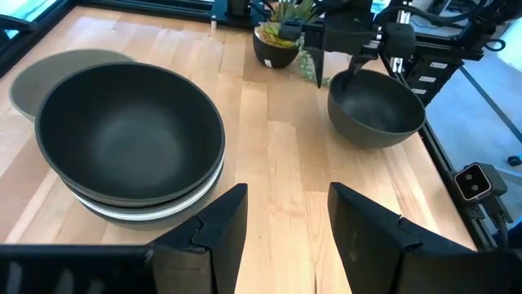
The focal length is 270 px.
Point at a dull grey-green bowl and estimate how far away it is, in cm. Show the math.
Location: (35, 82)
Endpoints: (13, 104), (104, 50)
Span in pixels = sqrt((104 - 13)**2 + (104 - 50)**2) = 106 px
True span ~ 13.6 cm
Distance from the camera = focal length * true span / span in pixels = 270 * 13.6 / 106 = 34.6 cm
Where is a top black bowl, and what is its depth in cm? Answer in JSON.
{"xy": [131, 131], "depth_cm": 28.1}
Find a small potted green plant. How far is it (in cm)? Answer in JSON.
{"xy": [276, 50], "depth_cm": 50.2}
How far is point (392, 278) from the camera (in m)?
0.06
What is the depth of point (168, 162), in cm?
28.3
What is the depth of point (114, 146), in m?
0.27
